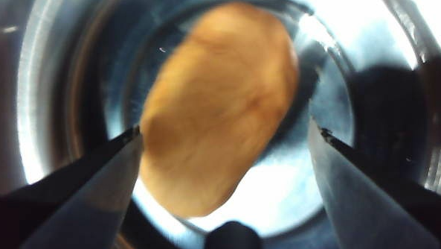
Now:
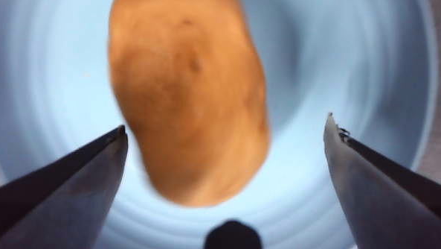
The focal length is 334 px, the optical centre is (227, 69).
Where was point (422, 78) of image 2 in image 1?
out of view
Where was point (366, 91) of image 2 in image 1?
out of view
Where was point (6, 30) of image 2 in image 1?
out of view
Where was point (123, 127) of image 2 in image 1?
on the gripper
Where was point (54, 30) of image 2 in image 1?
out of view
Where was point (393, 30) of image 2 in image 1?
out of view
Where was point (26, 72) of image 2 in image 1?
out of view
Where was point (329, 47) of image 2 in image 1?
out of view
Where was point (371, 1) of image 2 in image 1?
out of view
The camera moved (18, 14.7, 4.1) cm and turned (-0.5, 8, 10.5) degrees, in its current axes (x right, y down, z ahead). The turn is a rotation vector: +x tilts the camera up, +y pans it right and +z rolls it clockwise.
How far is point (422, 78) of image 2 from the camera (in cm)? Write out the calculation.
In image 1: out of view, so can't triangulate
Depth ≈ 13.9 cm
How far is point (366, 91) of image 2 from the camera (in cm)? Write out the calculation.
In image 1: out of view, so can't triangulate
Depth ≈ 15.5 cm
